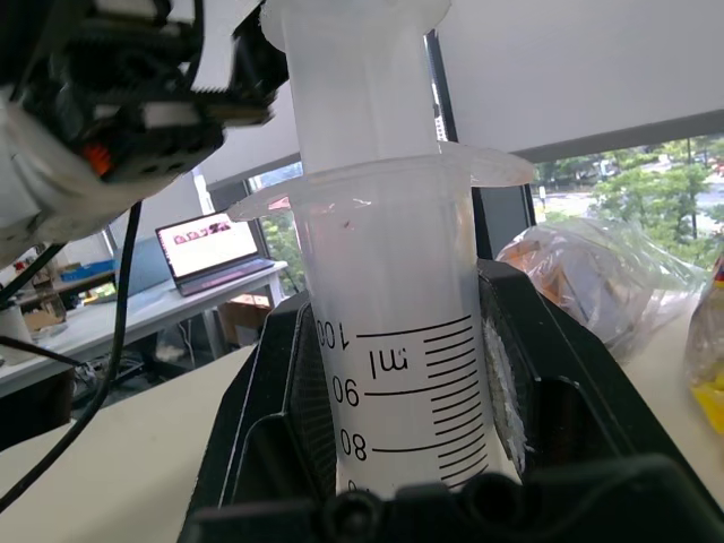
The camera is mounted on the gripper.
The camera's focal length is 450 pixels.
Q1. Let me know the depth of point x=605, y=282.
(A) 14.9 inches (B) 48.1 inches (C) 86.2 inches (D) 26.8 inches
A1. (A) 14.9 inches

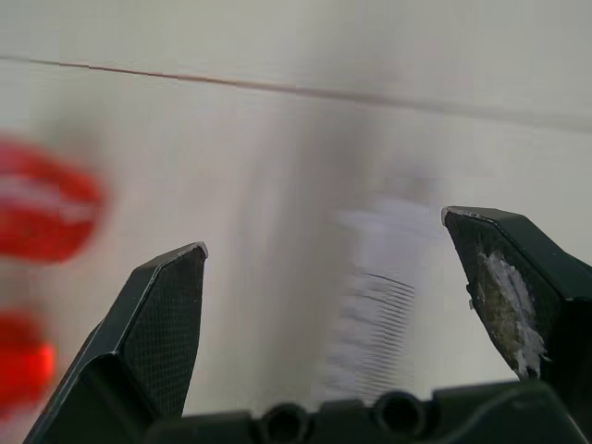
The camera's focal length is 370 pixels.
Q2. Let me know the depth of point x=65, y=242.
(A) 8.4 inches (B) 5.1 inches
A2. (A) 8.4 inches

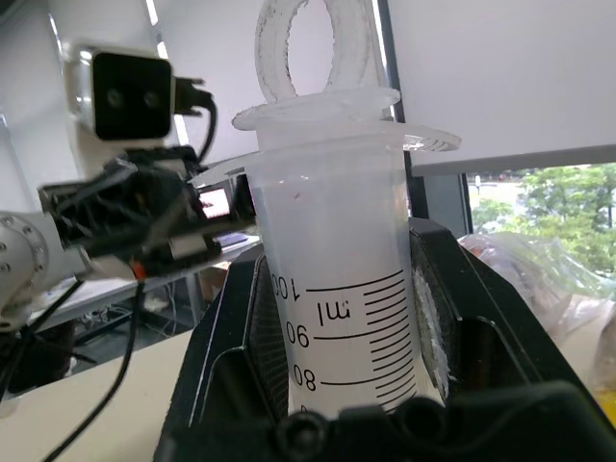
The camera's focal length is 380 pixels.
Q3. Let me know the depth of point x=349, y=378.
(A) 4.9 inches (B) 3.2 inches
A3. (B) 3.2 inches

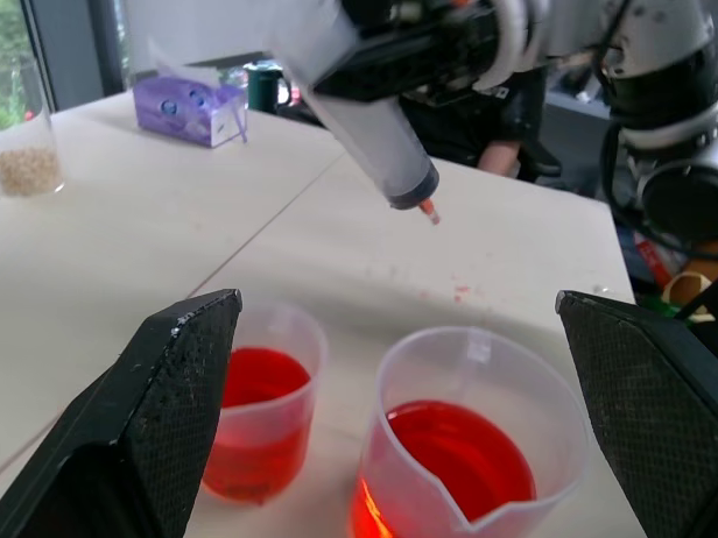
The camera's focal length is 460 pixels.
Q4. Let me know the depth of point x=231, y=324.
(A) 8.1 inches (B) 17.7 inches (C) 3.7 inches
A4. (C) 3.7 inches

